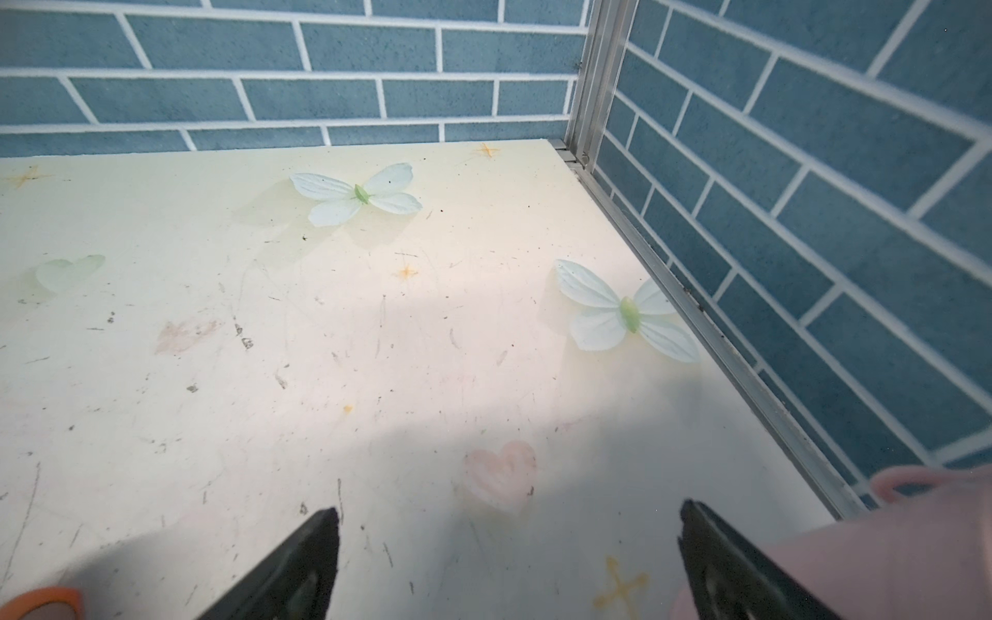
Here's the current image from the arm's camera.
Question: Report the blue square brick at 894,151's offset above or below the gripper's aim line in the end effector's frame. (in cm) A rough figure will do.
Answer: 8 up

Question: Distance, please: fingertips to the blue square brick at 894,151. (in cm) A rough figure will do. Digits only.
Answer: 29

